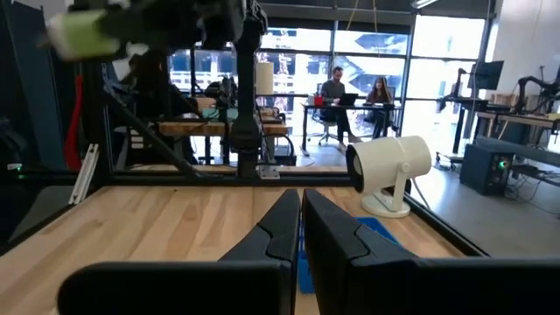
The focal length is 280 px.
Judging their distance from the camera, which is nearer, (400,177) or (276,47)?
(400,177)

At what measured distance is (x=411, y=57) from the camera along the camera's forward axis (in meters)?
4.19

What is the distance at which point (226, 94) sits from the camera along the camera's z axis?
1.80 metres

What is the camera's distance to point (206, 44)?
10.84 inches

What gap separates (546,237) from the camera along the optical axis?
2119mm

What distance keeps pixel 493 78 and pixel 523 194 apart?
138.6cm

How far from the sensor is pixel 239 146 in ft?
2.32

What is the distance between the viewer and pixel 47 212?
0.56 meters

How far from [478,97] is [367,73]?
4.849ft

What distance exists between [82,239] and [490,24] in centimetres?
525.9

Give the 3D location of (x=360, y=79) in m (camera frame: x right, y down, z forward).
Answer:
(1.226, -1.137, 4.274)

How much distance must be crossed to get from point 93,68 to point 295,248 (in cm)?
74.6

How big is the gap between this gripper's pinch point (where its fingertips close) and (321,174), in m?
0.69

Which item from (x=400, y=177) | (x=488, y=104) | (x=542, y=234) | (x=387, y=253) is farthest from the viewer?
(x=488, y=104)

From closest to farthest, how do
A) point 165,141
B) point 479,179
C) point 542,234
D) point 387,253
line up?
point 387,253
point 165,141
point 542,234
point 479,179

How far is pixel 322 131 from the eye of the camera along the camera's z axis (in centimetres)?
400.8

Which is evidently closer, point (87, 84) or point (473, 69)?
point (87, 84)

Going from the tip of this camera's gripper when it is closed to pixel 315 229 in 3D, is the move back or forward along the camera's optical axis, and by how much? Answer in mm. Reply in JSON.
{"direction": "back", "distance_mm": 26}

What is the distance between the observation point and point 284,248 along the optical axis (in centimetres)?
6.3

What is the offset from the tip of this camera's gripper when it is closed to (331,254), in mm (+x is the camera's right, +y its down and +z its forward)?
(2, 6, -40)

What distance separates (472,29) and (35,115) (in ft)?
18.06

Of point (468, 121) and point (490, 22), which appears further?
point (490, 22)

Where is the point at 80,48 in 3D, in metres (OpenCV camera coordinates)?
(-0.160, -0.086, 0.228)

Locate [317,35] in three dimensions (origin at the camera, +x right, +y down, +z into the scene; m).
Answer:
(0.565, -1.745, 4.151)

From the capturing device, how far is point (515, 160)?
2.88 meters

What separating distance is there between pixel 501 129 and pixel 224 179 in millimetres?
3722

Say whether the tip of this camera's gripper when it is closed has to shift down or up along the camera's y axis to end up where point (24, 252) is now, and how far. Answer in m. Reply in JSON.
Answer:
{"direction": "down", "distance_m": 0.130}
